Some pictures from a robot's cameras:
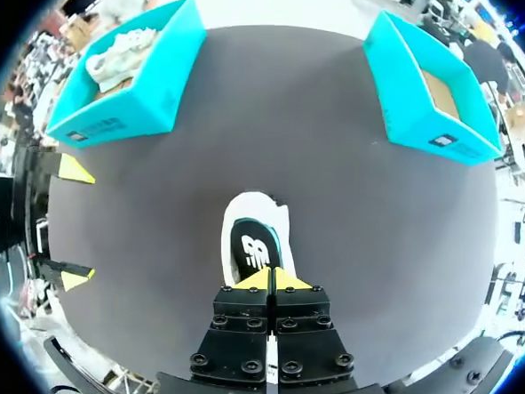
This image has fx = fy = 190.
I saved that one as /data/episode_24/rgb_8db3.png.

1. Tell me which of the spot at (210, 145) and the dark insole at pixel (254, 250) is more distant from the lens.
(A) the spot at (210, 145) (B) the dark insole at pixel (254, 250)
(A) the spot at (210, 145)
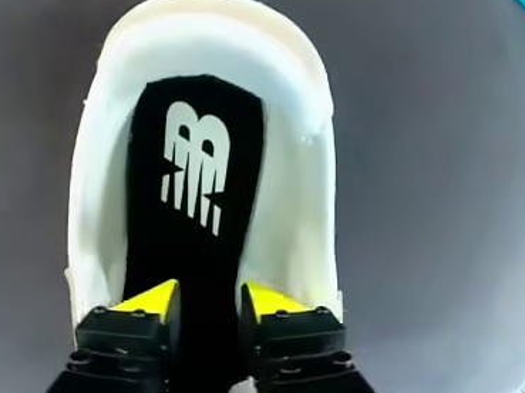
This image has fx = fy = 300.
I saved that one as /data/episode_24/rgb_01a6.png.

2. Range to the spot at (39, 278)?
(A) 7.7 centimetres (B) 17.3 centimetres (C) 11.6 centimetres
(B) 17.3 centimetres
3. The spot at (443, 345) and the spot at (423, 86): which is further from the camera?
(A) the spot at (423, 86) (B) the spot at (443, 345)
(B) the spot at (443, 345)
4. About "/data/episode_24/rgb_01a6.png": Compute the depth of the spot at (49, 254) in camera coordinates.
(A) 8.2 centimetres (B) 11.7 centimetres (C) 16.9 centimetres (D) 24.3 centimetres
(C) 16.9 centimetres
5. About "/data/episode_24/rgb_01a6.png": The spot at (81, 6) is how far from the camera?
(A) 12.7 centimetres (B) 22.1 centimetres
(A) 12.7 centimetres
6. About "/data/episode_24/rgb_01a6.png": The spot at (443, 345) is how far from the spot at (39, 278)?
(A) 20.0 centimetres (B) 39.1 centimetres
(B) 39.1 centimetres
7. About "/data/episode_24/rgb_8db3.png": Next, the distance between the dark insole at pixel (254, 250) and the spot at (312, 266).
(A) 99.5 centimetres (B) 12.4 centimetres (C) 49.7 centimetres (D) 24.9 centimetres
(B) 12.4 centimetres
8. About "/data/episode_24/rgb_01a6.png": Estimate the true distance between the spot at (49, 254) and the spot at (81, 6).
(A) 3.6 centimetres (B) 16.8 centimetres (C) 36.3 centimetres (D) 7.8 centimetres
(B) 16.8 centimetres
